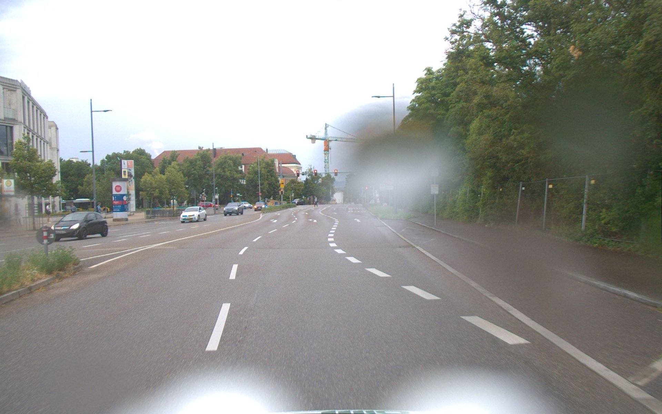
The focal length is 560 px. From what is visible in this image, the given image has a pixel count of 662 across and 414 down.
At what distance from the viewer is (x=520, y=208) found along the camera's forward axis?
81.2 ft

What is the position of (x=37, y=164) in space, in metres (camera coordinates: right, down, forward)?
(-21.50, -2.68, 40.01)

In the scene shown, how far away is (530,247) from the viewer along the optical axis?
52.8ft

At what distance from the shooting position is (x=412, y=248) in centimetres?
1851

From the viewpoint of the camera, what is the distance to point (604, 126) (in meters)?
13.4

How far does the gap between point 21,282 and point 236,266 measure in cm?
495

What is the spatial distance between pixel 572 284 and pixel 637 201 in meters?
5.33

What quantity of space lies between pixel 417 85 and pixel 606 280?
3892cm

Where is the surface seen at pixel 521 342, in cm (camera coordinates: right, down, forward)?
(206, 148, 621)

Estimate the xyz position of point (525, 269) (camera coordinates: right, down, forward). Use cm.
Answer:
(410, 135, 1208)

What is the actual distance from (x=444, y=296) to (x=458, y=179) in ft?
103

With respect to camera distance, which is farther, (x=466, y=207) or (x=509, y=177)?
(x=466, y=207)

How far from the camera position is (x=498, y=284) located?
999 cm

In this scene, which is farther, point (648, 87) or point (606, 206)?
point (606, 206)

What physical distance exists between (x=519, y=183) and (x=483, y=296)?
1713 centimetres

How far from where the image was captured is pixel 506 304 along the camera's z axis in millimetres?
8275

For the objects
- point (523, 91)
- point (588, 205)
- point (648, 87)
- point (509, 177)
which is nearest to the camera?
point (648, 87)

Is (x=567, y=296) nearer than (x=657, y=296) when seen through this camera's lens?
No

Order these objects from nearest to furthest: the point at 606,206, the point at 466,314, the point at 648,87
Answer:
the point at 466,314, the point at 648,87, the point at 606,206

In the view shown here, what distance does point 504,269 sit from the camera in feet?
40.2

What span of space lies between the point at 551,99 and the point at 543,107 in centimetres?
52

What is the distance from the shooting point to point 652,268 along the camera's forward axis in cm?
1079

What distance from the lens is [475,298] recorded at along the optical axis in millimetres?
9006
